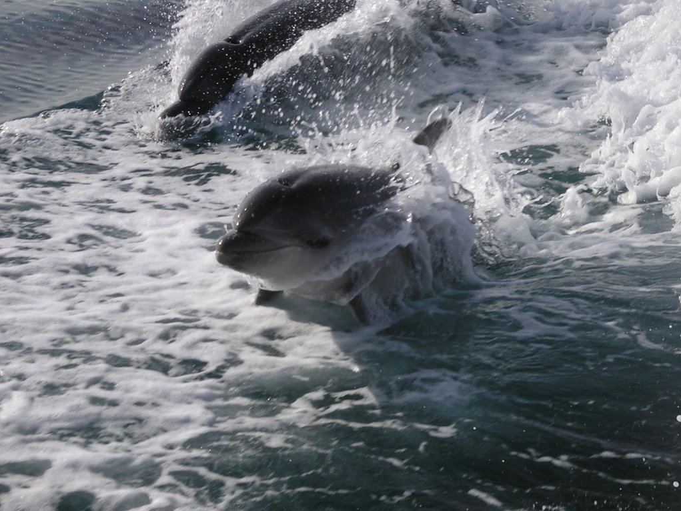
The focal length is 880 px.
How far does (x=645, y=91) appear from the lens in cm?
1005

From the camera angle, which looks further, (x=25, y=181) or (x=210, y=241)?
(x=25, y=181)

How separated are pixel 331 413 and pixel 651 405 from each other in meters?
1.78

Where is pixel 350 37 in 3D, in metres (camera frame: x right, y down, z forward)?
(0.14, -3.13, 12.62)

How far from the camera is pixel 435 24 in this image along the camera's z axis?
1382cm

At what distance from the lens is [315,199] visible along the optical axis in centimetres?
601

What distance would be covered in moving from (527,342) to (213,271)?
2.66 m

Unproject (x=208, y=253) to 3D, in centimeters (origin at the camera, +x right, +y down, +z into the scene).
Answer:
(-110, -2, 738)

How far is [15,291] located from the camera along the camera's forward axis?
6.72 meters

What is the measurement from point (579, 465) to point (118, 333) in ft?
10.6

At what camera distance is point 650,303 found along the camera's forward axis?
5.91 metres

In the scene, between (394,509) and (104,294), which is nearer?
(394,509)

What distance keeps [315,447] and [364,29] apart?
919 cm

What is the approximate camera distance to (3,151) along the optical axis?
1014 cm

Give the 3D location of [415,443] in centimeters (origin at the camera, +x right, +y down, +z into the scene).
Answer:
(41, 101, 475)

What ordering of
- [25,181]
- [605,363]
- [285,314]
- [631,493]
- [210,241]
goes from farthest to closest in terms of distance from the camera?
[25,181] > [210,241] > [285,314] > [605,363] > [631,493]

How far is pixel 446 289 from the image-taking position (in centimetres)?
652

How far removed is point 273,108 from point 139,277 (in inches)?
188

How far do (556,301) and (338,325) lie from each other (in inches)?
60.0

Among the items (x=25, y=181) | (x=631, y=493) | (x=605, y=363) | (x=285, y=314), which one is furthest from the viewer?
(x=25, y=181)

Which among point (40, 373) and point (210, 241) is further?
point (210, 241)

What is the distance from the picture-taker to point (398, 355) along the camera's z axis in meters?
5.69

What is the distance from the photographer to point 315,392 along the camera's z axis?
17.5 ft
